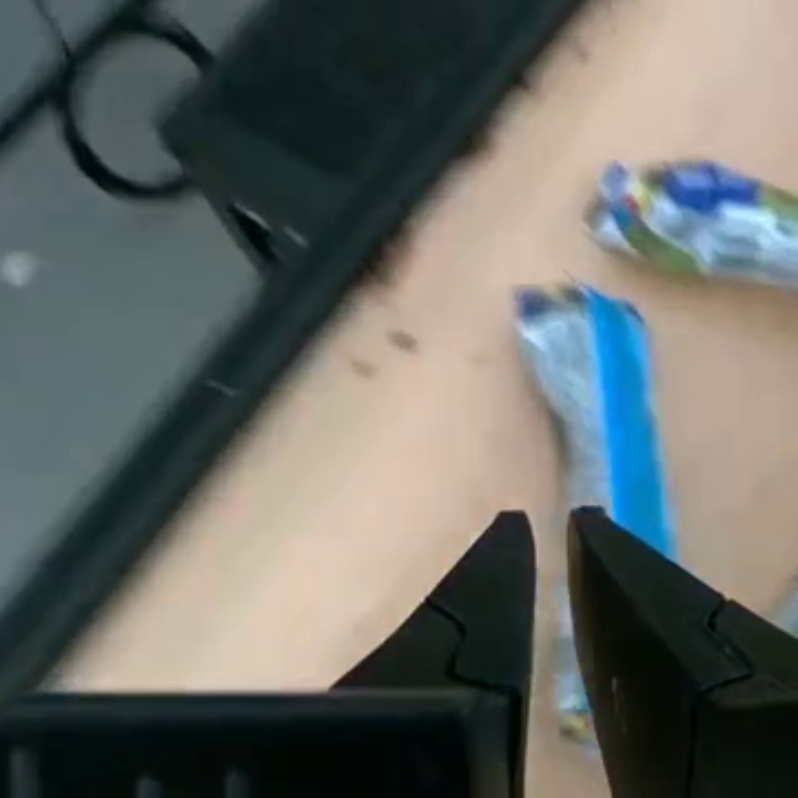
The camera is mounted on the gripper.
- Does the blue granola bar at (608, 395) lie on the left-hand or right-hand side of the gripper?
- Right, I think.
- if the hand moves 2 inches straight ahead, does it still fall short of the blue granola bar at (608, 395)
(yes/no)
- yes
